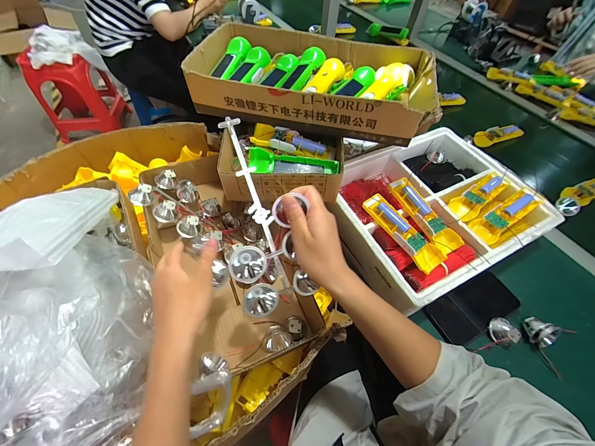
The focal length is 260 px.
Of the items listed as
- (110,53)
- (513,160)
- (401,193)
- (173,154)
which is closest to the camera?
(401,193)

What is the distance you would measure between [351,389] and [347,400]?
0.085 feet

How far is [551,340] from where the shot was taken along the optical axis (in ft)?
1.342

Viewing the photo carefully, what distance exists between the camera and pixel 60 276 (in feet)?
1.166

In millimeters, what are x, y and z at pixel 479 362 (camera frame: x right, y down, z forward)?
(221, 170, 313)

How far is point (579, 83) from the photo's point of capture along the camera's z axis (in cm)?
94.6

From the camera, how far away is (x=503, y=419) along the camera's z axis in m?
0.242

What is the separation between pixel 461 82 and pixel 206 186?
1173 mm

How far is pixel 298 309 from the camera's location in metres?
0.457

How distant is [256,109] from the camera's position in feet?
1.518

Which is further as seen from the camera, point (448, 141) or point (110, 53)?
point (110, 53)

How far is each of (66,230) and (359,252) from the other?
441 mm

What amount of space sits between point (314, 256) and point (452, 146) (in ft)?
1.721

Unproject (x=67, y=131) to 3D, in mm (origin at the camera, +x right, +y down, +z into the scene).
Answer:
(-1446, -577, 1611)

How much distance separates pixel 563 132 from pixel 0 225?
1.293 metres

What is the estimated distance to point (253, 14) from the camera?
35.46 inches

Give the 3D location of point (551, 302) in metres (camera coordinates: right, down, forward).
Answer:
(0.456, 0.143, 0.462)

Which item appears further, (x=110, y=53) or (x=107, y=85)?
(x=107, y=85)

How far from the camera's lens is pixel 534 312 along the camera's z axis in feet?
1.476

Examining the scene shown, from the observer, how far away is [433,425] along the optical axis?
293 millimetres

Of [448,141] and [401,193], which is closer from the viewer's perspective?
[401,193]

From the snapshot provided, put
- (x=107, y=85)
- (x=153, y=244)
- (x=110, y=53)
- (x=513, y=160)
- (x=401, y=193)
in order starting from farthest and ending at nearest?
(x=107, y=85) > (x=110, y=53) > (x=513, y=160) > (x=401, y=193) > (x=153, y=244)

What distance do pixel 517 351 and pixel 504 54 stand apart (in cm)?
111.8
